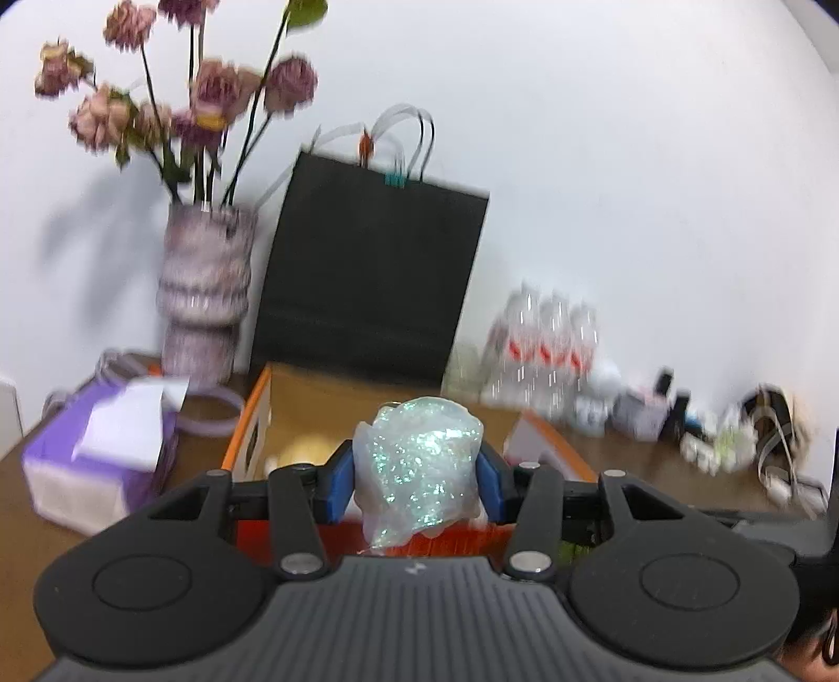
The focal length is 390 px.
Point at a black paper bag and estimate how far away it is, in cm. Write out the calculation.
Position in the image: (367, 284)
Edges: (268, 259), (462, 307)
Size in the image = sqrt((462 - 268)^2 + (307 - 259)^2) = 200 px
True size ≈ 24.6 cm
Depth = focal length * true size / size in the image = 390 * 24.6 / 200 = 48.0 cm
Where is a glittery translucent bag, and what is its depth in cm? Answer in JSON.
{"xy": [420, 467], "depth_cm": 12.6}
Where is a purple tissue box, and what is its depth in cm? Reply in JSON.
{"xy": [100, 457], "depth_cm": 19.5}
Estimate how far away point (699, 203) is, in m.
0.646
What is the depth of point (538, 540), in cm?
6.6
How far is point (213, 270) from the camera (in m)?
0.415
